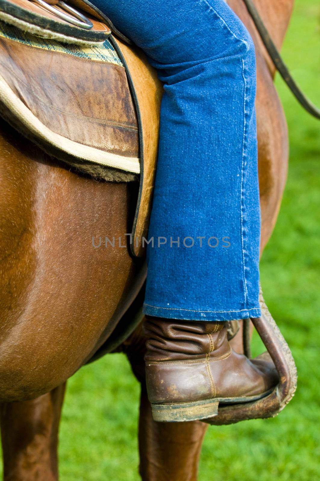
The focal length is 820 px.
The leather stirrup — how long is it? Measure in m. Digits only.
0.195
